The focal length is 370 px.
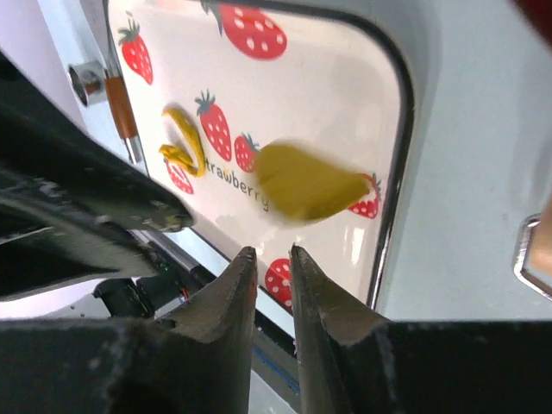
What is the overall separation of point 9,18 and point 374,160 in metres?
0.71

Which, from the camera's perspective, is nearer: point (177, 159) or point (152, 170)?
point (177, 159)

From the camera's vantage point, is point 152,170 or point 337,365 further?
point 152,170

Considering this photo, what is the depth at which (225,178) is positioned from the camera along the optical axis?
36.9cm

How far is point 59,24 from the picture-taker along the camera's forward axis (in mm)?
570

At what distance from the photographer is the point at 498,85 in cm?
15.6

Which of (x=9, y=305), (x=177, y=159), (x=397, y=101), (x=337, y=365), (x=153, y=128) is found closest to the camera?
(x=337, y=365)

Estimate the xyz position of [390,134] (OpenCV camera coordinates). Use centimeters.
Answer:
(6.1, -3.9, 20.0)

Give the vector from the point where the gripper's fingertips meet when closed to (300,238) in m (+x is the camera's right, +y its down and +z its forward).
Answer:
(0.022, 0.009, 0.165)

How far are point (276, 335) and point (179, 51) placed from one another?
0.34m

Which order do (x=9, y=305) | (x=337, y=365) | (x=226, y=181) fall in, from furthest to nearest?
(x=9, y=305) → (x=226, y=181) → (x=337, y=365)

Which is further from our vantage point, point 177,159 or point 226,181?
point 177,159

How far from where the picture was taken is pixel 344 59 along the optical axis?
8.04 inches

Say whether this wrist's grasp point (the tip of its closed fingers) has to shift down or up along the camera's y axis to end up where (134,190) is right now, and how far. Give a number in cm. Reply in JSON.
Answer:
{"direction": "up", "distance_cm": 2.3}

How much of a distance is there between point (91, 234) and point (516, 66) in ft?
0.55

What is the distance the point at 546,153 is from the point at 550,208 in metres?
0.04

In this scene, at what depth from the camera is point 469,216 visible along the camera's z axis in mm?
191

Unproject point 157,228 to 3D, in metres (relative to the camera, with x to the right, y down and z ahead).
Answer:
(-0.042, 0.007, 0.130)

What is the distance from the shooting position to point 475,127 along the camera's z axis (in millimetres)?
170

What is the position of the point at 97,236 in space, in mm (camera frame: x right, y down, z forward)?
(-51, 9, 106)

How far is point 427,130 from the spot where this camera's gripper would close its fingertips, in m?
0.10

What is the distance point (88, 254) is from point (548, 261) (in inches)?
6.27

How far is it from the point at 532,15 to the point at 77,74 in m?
0.54

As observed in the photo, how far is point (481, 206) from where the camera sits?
0.603 feet

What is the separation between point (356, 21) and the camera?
6.85 inches

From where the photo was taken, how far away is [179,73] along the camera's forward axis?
34.8cm

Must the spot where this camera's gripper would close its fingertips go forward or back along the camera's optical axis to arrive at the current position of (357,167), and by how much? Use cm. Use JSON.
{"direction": "forward", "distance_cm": 8.2}
